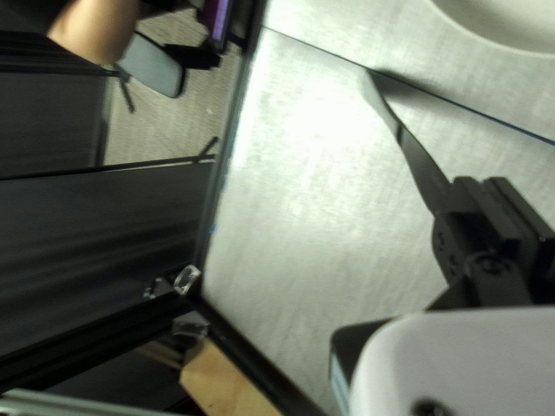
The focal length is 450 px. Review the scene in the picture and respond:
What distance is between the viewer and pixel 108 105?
7.916 ft

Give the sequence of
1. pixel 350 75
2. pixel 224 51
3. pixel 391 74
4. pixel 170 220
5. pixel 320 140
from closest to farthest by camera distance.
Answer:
pixel 391 74 < pixel 350 75 < pixel 320 140 < pixel 224 51 < pixel 170 220

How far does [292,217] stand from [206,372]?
0.26m

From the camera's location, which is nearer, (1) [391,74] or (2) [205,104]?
(1) [391,74]

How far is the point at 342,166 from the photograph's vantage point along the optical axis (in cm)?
36.5

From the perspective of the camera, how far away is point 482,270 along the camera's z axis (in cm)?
11.2

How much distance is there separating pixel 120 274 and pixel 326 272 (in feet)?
2.80

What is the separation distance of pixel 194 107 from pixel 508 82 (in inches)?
70.28

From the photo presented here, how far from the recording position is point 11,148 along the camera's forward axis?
2139mm

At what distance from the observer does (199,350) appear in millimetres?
563

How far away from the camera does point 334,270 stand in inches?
15.36

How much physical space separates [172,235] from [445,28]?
1.11 metres

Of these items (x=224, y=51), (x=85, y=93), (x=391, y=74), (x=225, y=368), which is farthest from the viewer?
(x=85, y=93)

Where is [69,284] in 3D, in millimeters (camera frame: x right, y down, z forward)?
(-473, 174, 1052)

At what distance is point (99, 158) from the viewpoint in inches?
98.67

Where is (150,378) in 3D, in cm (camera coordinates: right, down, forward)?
(-26.0, 35.1, 93.9)

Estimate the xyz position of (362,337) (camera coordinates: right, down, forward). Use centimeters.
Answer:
(1.9, 2.9, 9.9)

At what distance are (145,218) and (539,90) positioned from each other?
1.21m

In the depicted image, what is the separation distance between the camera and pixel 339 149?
1.197 ft

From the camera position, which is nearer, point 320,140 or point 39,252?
point 320,140

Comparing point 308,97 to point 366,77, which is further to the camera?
point 308,97

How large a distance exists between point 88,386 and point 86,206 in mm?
564

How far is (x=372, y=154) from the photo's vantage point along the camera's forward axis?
34.4cm
